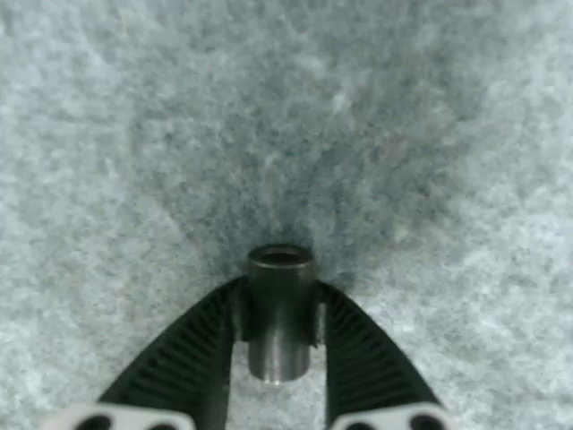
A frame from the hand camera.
> Edge to edge, how wide is the sleeve?
2.4 cm
> Figure out the length of the sleeve.
3.6 cm
